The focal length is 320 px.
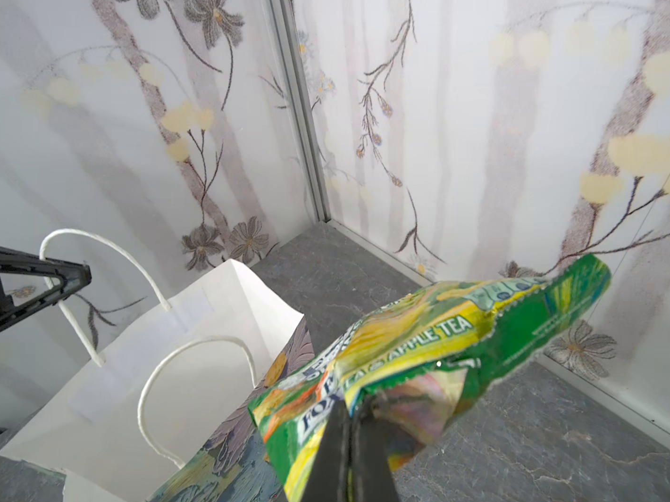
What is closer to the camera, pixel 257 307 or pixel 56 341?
pixel 257 307

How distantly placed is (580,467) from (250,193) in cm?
70.0

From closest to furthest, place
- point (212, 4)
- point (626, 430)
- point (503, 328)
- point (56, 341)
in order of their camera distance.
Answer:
point (503, 328), point (626, 430), point (212, 4), point (56, 341)

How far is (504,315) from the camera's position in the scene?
10.2 cm

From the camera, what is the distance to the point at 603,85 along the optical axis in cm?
30.5

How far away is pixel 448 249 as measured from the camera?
0.586 metres

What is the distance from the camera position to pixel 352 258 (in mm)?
718

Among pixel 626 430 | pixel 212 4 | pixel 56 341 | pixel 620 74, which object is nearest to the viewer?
pixel 620 74

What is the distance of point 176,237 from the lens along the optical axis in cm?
66.1

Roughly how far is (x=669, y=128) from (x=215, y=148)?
65.3cm

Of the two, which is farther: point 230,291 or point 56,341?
point 56,341

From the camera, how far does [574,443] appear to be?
1.362 ft

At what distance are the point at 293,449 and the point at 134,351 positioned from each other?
0.285 meters

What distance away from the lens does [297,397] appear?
0.115m

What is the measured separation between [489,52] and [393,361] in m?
0.410

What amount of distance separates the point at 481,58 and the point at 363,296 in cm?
42.0

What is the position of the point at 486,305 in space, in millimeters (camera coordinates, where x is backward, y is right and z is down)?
(-107, 51, 17)

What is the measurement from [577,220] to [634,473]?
0.298 meters

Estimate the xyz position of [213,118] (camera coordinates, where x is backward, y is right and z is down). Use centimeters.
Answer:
(-60.3, -22.6, -23.6)

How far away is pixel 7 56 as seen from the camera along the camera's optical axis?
416mm

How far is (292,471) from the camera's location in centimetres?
9.8

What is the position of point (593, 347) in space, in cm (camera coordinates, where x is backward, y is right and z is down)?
(-45.4, 37.5, 13.1)
